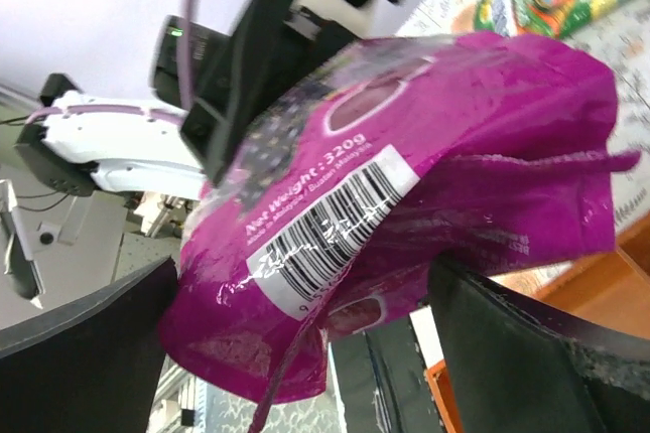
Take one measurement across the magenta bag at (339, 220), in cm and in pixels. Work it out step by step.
True span ~ 12.8 cm
Edges: (168, 310), (613, 78)
Span in the image = sqrt((613 - 168)**2 + (310 - 78)**2) = 502 px
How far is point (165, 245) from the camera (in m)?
2.714
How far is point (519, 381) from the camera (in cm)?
8.6
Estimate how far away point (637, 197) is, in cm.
32.0
